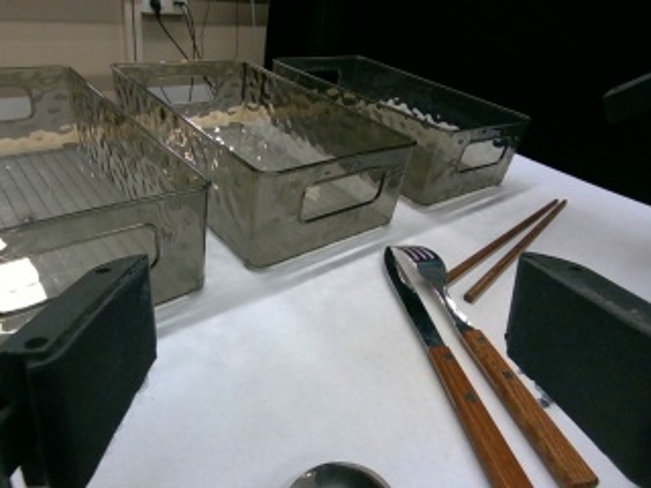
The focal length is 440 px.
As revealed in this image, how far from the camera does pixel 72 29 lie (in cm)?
125.6

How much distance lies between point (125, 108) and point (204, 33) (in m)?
1.275

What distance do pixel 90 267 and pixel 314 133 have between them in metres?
0.277

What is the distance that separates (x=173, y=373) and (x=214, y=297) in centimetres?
6.3

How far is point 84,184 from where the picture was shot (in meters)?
0.362

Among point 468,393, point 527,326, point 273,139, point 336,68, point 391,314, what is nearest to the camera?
point 527,326

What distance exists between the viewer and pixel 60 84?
38.4cm

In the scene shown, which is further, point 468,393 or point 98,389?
point 468,393

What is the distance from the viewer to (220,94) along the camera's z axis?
0.502 metres

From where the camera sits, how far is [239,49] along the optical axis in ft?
5.337

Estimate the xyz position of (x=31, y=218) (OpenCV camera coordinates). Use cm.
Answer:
(-21.6, -1.9, 30.9)

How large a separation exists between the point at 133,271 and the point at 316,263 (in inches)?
9.83

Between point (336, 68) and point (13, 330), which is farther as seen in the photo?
point (336, 68)

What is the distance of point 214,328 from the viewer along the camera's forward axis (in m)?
0.256

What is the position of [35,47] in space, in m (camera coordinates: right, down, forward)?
(-0.839, -0.569, 1.215)

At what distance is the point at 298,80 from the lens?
19.77 inches

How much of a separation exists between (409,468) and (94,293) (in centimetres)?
18.5

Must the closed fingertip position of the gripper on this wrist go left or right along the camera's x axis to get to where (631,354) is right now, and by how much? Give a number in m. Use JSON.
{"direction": "right", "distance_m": 0.046}

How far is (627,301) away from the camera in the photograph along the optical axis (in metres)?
0.078

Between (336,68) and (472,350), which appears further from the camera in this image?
(336,68)

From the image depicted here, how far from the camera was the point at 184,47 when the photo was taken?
1.495 m

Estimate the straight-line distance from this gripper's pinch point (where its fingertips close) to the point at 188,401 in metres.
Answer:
0.141

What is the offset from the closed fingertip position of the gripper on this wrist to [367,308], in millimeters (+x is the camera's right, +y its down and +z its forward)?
(25, 35, 184)

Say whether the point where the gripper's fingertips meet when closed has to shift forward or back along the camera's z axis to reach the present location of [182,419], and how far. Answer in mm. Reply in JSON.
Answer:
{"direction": "forward", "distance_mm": 91}

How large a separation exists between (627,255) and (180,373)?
1.344ft

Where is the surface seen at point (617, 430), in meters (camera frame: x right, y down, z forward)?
(0.049, 0.031, 0.077)

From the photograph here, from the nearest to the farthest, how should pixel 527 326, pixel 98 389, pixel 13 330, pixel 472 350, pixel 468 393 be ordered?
1. pixel 98 389
2. pixel 527 326
3. pixel 13 330
4. pixel 468 393
5. pixel 472 350
